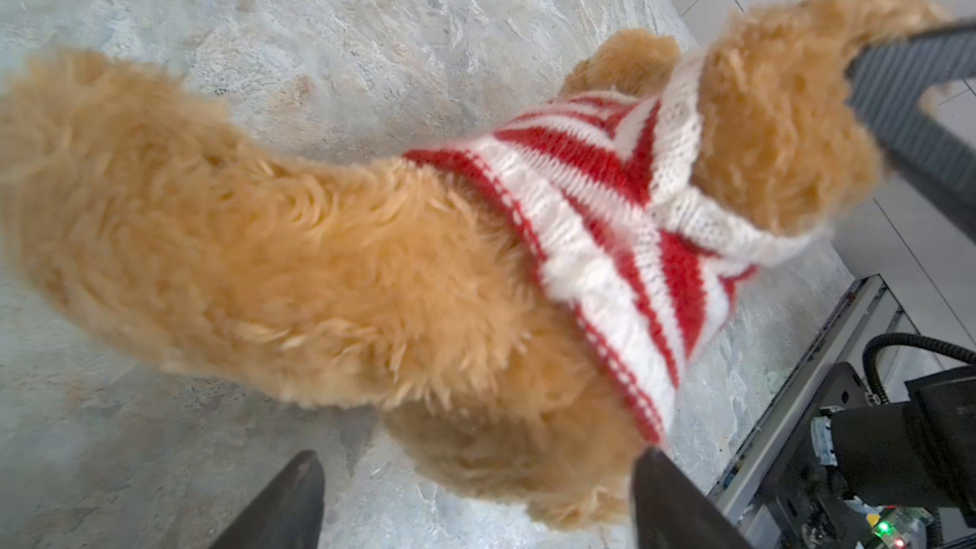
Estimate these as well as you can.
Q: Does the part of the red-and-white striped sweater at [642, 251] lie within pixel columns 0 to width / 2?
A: no
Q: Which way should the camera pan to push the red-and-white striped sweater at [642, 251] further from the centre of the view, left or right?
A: left
